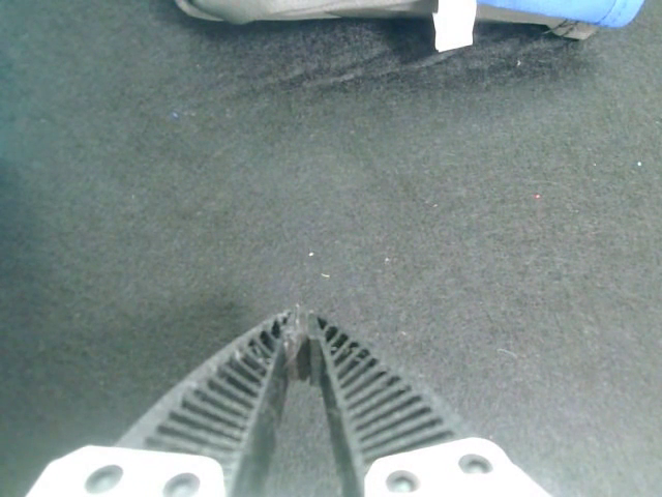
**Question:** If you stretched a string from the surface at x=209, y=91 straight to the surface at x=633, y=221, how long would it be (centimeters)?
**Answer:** 17.1 cm.

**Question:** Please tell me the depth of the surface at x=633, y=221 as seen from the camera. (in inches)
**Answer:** 7.2 in.

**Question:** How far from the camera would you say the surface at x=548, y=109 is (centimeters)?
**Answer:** 19.4 cm.

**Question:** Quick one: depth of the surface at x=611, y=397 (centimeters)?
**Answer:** 16.2 cm.

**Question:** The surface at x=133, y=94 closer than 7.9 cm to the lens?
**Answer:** No.

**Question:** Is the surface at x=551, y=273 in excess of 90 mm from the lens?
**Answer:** Yes.

